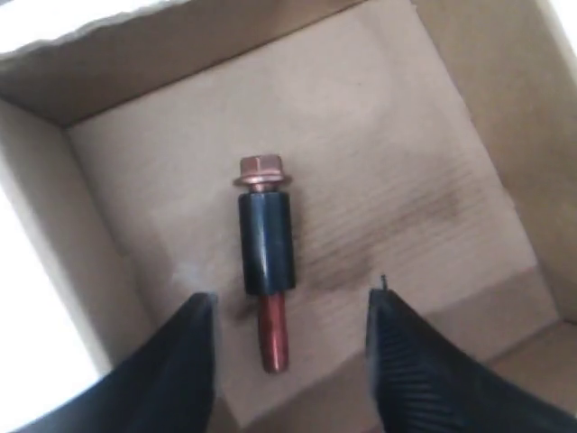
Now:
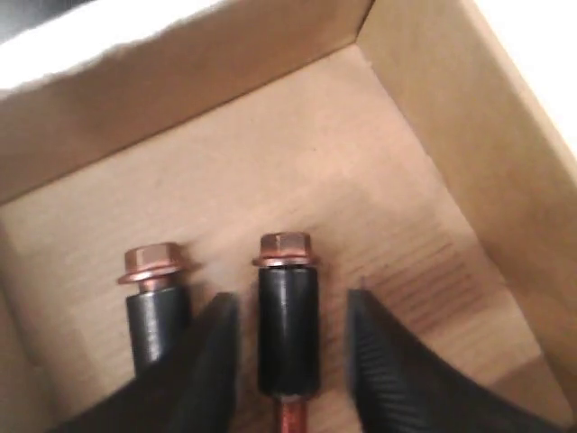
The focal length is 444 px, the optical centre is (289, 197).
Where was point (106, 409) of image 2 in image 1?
on the gripper
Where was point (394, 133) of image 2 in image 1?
[430, 71]
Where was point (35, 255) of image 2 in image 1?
[117, 163]
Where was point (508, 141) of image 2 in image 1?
[540, 82]
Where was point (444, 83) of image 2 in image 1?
[488, 28]
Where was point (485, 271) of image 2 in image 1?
[497, 195]
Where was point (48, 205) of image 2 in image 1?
[126, 119]
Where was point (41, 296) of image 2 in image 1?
[124, 198]
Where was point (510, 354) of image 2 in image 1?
[511, 264]
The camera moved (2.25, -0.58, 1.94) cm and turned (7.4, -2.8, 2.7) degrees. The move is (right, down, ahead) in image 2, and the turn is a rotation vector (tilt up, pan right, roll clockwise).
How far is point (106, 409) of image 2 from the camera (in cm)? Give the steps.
In image 1: it moves with the camera, so can't triangulate
Depth by eye: about 6.7 cm
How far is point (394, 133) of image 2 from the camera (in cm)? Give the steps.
In image 1: (430, 71)
Lens distortion: small
Corrected for the turn = (430, 71) rotated by (-7.4, 2.8, -2.7) degrees = (445, 123)
Shift in x = 445 - 394 = 51 px
Pixels from centre = 445 - 289 = 156 px
Depth = (focal length * move right - pixels from centre * move ahead) / shift = (444 * 2.25 - 156 * 1.94) / 51 = (999 - 302.64) / 51 = 696.36 / 51 = 13.7 cm
